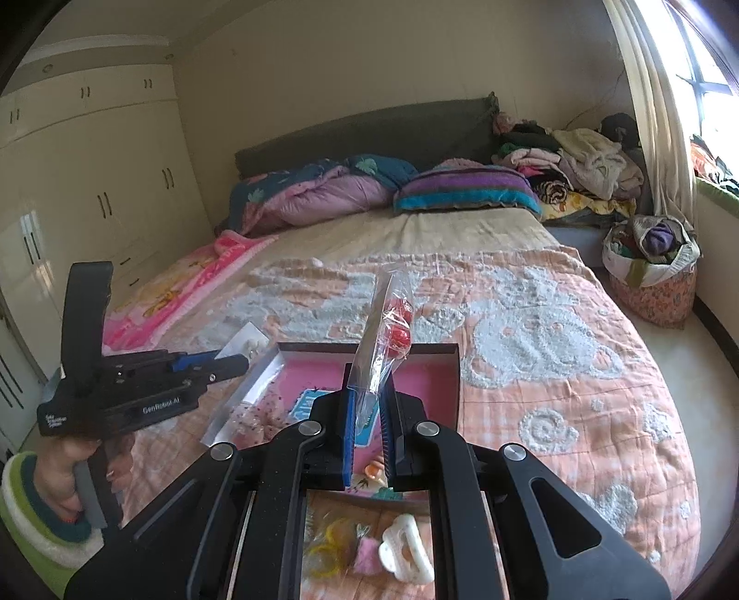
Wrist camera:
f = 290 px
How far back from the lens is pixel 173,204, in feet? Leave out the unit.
7.3
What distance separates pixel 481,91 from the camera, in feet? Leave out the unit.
5.0
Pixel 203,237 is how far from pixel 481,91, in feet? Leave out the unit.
9.7
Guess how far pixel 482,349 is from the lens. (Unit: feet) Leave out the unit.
1.3
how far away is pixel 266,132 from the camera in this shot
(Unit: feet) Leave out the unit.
6.8
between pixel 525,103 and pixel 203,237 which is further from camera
pixel 203,237
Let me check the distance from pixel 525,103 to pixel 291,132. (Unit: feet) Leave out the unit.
6.3
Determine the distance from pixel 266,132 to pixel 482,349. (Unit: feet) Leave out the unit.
8.3
